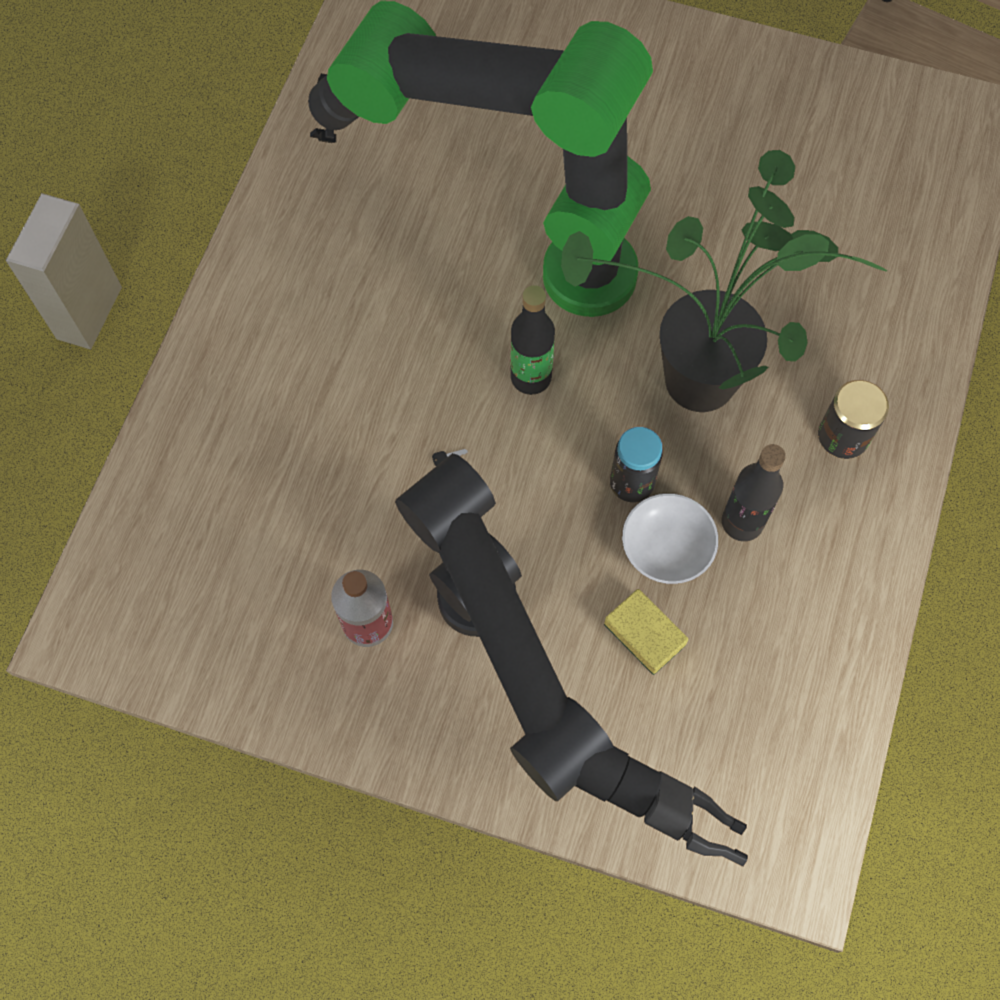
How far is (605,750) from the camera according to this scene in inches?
60.26

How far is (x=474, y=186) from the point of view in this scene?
2.086 m

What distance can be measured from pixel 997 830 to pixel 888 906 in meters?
0.257

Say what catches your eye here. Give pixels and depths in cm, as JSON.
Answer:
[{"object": "jar", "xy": [636, 464], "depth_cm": 177.3}, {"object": "bottle", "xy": [362, 607], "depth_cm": 169.3}]

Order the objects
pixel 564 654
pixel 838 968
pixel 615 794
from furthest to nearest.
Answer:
pixel 838 968 → pixel 564 654 → pixel 615 794

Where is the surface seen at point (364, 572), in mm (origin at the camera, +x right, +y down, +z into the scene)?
(-173, 92, 1718)

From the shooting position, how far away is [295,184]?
2089 mm

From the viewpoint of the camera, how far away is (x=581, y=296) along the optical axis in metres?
1.974

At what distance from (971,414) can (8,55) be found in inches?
92.43

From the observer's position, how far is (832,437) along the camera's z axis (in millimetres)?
1874

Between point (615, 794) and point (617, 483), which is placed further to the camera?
point (617, 483)

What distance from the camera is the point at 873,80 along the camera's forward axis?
2157 mm

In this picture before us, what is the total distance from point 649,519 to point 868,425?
1.051 feet

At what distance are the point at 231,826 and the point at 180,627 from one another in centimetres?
82.8

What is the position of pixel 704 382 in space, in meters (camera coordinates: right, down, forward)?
(0.275, -0.158, 1.813)

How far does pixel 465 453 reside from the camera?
191.8 cm

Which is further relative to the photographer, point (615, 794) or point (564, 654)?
point (564, 654)

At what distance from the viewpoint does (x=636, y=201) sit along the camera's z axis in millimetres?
1830
